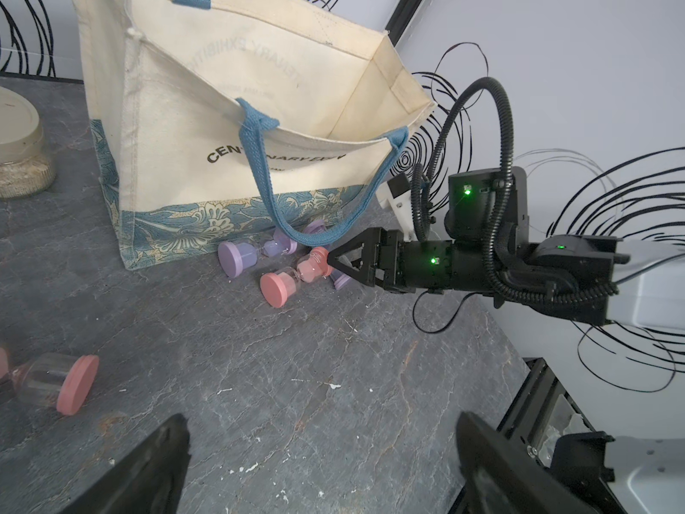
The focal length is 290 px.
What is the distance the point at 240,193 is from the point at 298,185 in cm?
8.1

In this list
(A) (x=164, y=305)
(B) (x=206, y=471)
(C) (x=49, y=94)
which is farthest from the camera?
(C) (x=49, y=94)

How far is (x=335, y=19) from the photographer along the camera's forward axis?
355mm

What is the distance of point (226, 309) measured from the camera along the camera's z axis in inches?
13.34

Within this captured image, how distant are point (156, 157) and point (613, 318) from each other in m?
0.395

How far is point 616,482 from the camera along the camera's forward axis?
29.1 centimetres

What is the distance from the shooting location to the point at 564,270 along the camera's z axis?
26.2cm

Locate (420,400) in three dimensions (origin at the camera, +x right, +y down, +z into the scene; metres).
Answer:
(0.111, 0.193, 0.421)

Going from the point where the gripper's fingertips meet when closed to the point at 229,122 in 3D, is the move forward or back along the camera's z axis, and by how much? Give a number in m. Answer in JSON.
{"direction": "forward", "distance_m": 0.128}

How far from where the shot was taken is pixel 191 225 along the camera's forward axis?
0.302m

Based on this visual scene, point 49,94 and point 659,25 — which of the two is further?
point 659,25

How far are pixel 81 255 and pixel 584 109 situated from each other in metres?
0.748

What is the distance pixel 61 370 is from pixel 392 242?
32.5cm

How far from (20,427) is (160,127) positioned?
0.810 feet

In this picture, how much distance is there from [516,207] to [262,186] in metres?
0.236

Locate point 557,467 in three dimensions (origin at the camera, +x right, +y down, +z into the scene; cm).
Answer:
(24.1, 22.2, 34.1)

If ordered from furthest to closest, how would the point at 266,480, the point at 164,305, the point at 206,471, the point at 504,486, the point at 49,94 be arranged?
the point at 49,94, the point at 164,305, the point at 266,480, the point at 206,471, the point at 504,486

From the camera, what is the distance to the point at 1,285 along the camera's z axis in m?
0.240

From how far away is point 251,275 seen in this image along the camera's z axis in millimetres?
380

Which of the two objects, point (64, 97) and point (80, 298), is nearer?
point (80, 298)

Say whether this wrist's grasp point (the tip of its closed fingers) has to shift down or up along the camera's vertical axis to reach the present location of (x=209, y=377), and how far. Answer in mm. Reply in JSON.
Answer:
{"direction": "down", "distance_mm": 68}

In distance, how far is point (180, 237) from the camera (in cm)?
31.0

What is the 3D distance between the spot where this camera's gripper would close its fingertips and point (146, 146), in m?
0.224

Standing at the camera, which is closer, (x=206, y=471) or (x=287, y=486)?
(x=206, y=471)

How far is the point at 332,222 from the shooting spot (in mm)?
516

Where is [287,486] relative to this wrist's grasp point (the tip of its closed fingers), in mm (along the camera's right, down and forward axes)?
(-49, 164, 188)

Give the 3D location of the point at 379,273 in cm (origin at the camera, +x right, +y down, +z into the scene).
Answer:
(4.5, 2.0, 36.4)
